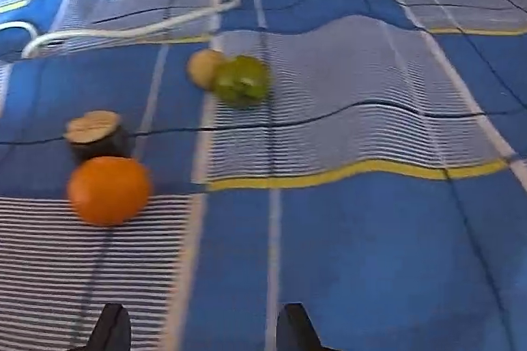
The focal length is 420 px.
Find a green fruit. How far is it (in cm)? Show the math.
Position in the image: (244, 80)
Opposite edges: (214, 81), (270, 81)
Size in the image = 270 - 214 = 56 px
Real size ~ 3.3 cm
Distance from the camera = focal length * real size / size in the image = 420 * 3.3 / 56 = 24.8 cm
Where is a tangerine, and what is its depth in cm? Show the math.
Position in the image: (107, 188)
Opposite edges: (106, 226), (112, 156)
Size in the image = sqrt((112 - 106)**2 + (226 - 156)**2) = 70 px
Real size ~ 3.2 cm
Distance from the camera = focal length * real size / size in the image = 420 * 3.2 / 70 = 19.2 cm
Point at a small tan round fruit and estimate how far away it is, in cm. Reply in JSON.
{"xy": [202, 68], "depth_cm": 26.0}
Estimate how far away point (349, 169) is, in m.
0.199
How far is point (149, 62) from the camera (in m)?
0.295
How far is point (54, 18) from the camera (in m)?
0.391
